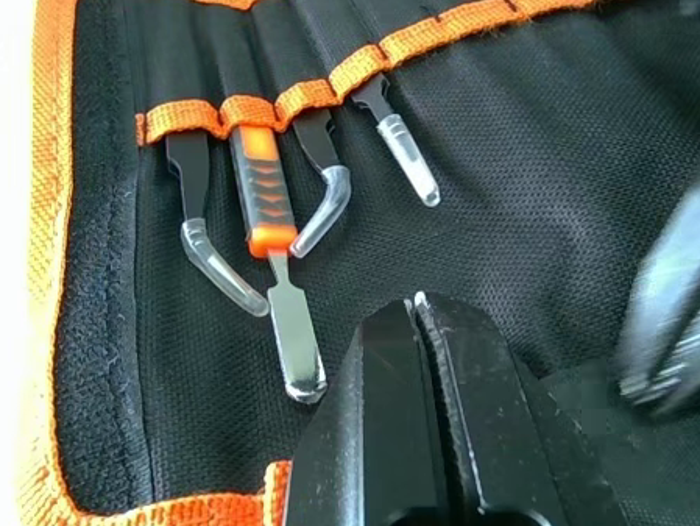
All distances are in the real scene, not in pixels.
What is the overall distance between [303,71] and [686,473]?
0.113m

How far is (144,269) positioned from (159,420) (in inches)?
1.18

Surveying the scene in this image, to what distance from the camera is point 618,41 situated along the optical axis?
0.449ft

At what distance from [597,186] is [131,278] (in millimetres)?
86

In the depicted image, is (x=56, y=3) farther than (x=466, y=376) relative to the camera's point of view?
Yes

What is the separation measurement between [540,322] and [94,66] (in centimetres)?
11.6

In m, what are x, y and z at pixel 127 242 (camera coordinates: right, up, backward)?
(-0.041, 0.004, -0.115)

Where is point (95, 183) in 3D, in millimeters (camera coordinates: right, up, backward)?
(-51, 16, -123)

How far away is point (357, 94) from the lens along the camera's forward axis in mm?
139

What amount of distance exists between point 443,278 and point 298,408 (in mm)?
35

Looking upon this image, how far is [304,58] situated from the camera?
0.150 m

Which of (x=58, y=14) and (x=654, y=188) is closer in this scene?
(x=654, y=188)

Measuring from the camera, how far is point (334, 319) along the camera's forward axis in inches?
4.34

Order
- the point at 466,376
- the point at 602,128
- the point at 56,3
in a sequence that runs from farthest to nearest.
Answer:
the point at 56,3
the point at 602,128
the point at 466,376

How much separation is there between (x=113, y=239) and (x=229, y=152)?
32mm

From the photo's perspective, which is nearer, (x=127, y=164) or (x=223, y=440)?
(x=223, y=440)

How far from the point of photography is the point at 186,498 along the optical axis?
8.5 centimetres

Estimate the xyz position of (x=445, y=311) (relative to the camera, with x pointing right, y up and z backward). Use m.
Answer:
(0.013, -0.007, -0.085)

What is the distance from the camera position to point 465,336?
7.8 cm

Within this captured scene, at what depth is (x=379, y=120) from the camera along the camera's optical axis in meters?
0.133

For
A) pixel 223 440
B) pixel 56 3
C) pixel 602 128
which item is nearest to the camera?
pixel 223 440

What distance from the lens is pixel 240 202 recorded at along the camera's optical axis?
0.410 feet

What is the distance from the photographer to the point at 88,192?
121 mm
